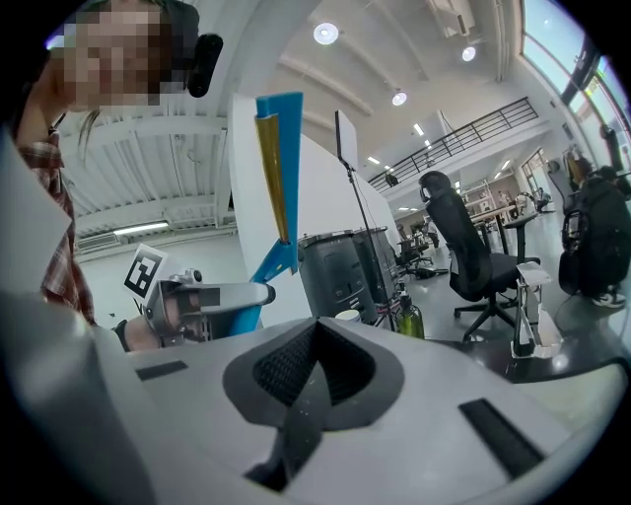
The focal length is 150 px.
Does the camera see the spot at 189,238 from a shorter distance than the spot at 344,183?
nope
Okay, the spot at 322,135 versus the spot at 313,252: which one's closer to the camera?
the spot at 313,252
What distance separates the spot at 394,134 from the camera in m?
roughly 4.63 m
How much is the distance from the spot at 313,252 to the spot at 344,183 in m?
roughly 2.21 m
Kindly provide the distance between the spot at 394,134 and the spot at 384,266. (in m)
roughly 6.00 m
